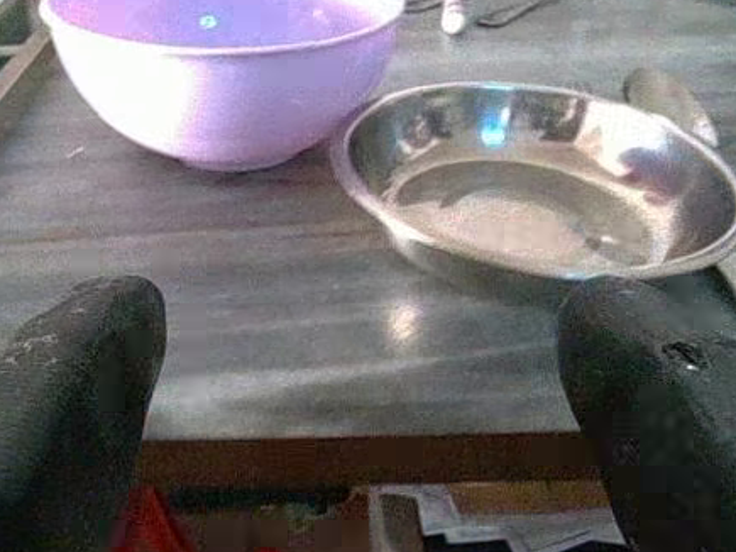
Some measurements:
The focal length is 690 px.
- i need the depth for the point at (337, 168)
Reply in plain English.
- Somewhere near 23.4 cm.
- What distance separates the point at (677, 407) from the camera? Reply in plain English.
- Roughly 7.2 cm from the viewpoint.
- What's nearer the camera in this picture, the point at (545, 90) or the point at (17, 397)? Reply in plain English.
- The point at (17, 397), by the look of it.
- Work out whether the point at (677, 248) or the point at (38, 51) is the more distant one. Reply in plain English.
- The point at (38, 51) lies farther out.
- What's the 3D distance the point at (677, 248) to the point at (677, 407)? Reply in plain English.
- Roughly 17.9 cm.
